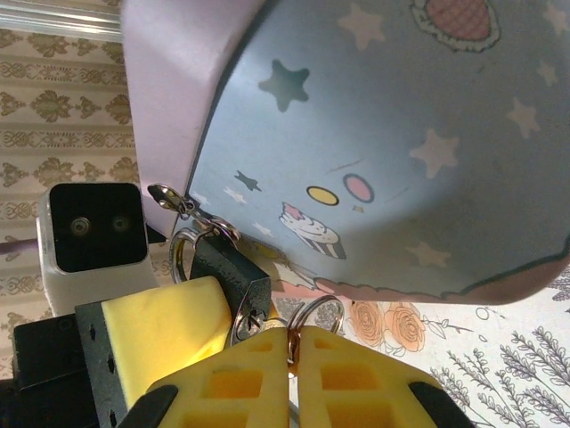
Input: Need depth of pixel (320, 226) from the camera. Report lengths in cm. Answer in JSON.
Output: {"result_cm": 6.9}
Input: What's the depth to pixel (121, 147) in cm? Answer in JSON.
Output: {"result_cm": 74.4}
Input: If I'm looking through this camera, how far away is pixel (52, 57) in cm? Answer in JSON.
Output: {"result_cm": 71.4}
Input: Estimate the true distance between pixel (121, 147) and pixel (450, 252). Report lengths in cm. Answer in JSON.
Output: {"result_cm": 80.1}
